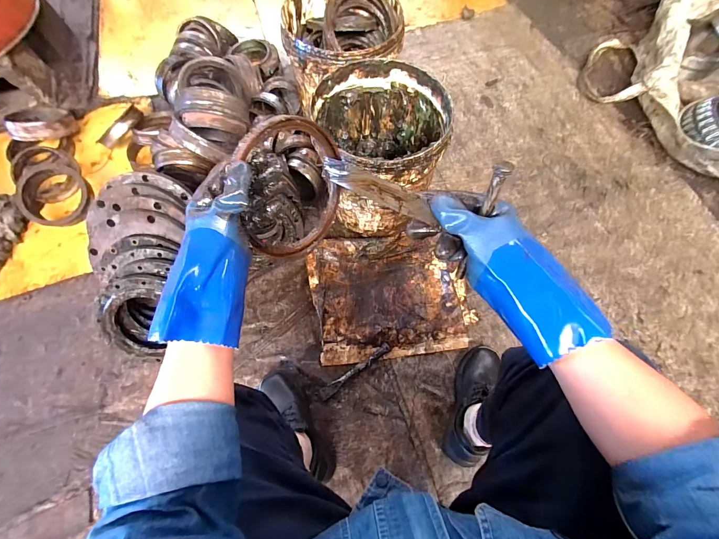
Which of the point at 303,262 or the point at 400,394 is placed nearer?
the point at 400,394

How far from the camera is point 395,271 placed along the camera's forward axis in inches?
32.78

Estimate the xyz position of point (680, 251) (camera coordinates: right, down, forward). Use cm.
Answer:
(81.4, -4.5, 80.8)

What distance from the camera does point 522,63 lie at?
1087 millimetres

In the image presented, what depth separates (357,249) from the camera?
859 millimetres

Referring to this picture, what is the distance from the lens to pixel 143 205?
27.93 inches

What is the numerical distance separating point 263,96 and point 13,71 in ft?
2.286

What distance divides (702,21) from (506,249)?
1.362m

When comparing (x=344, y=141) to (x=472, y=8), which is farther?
(x=472, y=8)

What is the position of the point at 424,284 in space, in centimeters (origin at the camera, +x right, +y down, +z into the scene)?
(16.8, 3.9, 82.0)

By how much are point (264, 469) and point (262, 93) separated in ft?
3.109

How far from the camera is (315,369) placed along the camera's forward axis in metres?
0.775

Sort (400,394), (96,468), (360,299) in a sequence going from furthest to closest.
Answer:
(360,299) > (400,394) > (96,468)

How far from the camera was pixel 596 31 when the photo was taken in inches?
42.80

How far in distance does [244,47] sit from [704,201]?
1424 millimetres

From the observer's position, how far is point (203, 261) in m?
0.315

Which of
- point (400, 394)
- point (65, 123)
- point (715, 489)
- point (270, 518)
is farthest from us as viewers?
point (65, 123)

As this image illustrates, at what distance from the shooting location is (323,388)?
754 mm

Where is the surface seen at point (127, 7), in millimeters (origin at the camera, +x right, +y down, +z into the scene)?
(-878, -991, 1180)

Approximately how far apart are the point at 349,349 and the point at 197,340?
20.02 inches

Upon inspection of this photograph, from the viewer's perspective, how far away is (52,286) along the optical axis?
33.59 inches

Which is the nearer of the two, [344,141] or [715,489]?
[715,489]

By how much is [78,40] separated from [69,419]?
123.9 cm
